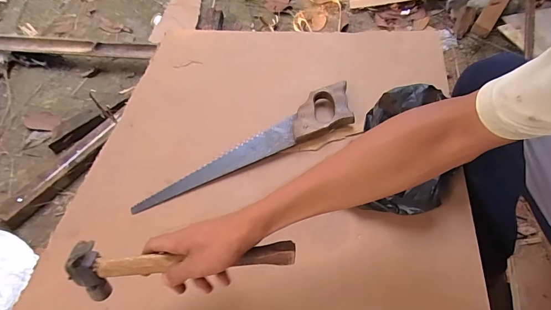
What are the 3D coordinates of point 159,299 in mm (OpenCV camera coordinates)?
(-152, 196, 457)

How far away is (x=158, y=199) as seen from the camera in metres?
0.567

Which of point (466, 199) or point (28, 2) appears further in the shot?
point (28, 2)

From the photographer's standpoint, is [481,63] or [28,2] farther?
[28,2]

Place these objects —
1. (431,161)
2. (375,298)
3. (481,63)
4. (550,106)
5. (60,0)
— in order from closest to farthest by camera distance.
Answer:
(550,106), (431,161), (375,298), (481,63), (60,0)

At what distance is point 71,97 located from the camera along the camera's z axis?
1.257 metres

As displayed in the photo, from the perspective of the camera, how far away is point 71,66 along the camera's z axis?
135.3 centimetres

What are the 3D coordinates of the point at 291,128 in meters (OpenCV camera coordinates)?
(0.033, -0.046, 0.600)

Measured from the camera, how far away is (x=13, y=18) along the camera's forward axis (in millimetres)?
1565

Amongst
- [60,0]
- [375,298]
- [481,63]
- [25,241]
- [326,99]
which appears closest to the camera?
[375,298]

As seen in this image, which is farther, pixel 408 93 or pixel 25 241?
pixel 25 241

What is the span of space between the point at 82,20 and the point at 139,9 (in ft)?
0.728

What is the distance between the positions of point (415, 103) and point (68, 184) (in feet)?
3.141

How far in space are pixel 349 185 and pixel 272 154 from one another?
26.0cm

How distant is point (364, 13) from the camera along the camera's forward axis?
1.400m

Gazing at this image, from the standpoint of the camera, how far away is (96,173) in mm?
618

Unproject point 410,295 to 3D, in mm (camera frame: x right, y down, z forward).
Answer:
(184, 191, 416)

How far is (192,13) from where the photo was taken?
57.44 inches

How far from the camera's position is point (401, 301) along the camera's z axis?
0.415m

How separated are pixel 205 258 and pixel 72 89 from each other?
1171 mm

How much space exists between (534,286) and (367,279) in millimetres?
258

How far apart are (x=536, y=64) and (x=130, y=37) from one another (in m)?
1.460

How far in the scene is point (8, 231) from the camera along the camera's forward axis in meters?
0.940
